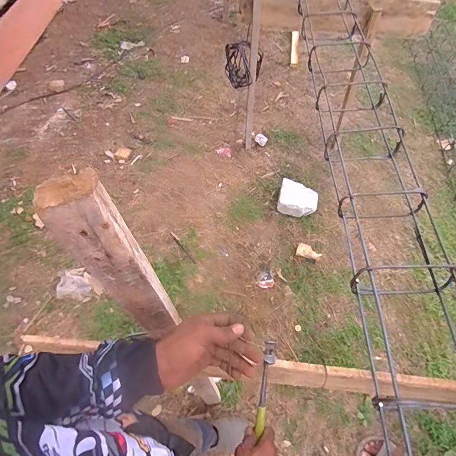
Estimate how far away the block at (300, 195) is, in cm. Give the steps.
Opposite edges: (279, 194), (317, 204)
Physical size ≈ 21.5 cm
Size in the image = √((317 - 279)² + (204 - 194)²) = 39 px
Focal length ≈ 330 px
Depth = focal length × physical size / size in the image = 330 × 21.5 / 39 = 181.9 cm
